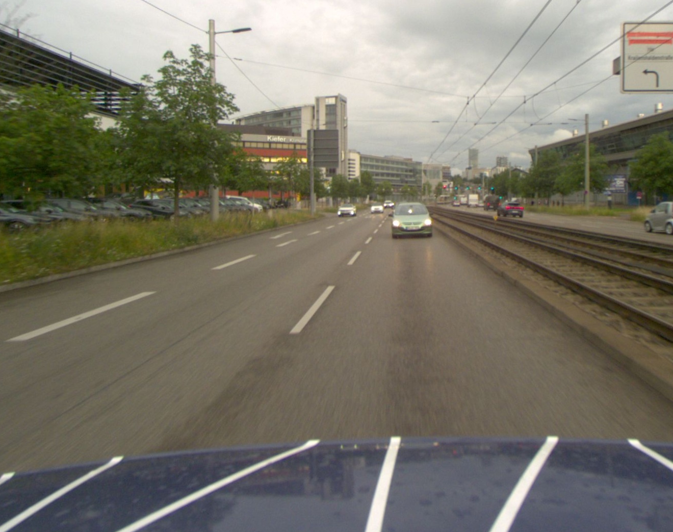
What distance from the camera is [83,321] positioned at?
800 cm

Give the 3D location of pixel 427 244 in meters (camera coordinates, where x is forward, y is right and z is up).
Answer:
(17.14, 3.50, 0.83)

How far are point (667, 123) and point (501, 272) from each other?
254 ft

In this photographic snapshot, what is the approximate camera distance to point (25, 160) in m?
11.6

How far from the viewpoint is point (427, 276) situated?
1012cm

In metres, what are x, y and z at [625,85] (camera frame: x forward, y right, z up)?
(15.74, 11.08, 6.82)

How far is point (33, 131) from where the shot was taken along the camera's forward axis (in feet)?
37.7

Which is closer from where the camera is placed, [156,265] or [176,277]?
[176,277]

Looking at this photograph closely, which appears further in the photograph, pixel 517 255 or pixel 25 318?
pixel 517 255

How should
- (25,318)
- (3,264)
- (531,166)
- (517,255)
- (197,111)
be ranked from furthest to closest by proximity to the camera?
1. (531,166)
2. (197,111)
3. (517,255)
4. (3,264)
5. (25,318)

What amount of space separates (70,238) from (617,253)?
49.6 feet

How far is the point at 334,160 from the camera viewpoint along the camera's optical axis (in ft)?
150

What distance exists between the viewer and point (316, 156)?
45950 mm

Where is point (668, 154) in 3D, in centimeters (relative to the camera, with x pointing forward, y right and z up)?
(3504, 2813, 923)

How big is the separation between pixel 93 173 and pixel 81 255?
238cm

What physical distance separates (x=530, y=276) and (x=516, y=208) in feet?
107

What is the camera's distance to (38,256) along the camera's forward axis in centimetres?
1209

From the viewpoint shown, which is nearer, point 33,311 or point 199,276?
point 33,311

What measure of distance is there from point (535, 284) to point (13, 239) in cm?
1265

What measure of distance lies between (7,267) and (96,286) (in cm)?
181

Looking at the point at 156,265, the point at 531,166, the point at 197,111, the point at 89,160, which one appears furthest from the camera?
the point at 531,166

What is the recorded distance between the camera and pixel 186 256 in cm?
1682

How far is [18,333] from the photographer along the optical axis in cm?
738
